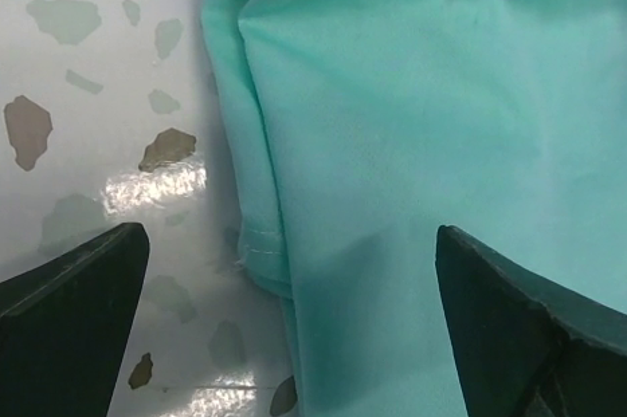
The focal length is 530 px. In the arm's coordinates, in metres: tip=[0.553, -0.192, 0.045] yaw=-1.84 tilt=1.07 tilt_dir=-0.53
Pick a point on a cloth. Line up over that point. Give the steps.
Cloth: at (493, 75)
Going straight down, the gripper lands at: (274, 236)
Error right in the image ≈ 0.088 m
Error up in the image ≈ 0.062 m
Image right, in the arm's axes = (cos(yaw), sin(yaw)) = (cos(-1.84), sin(-1.84)) = (-0.266, -0.964)
Image up, in the arm's axes = (-sin(yaw), cos(yaw)) = (0.964, -0.266)
Move = error right × image right + error up × image up = 0.088 × (-0.266, -0.964) + 0.062 × (0.964, -0.266) = (0.036, -0.101) m
New position = tip + move = (0.553, -0.192) + (0.036, -0.101) = (0.589, -0.293) m
Distance to move = √(0.036² + (-0.101)²) = 0.107 m
Lined up to begin with (within 0.02 m)? 0.107 ≥ 0.02, so no
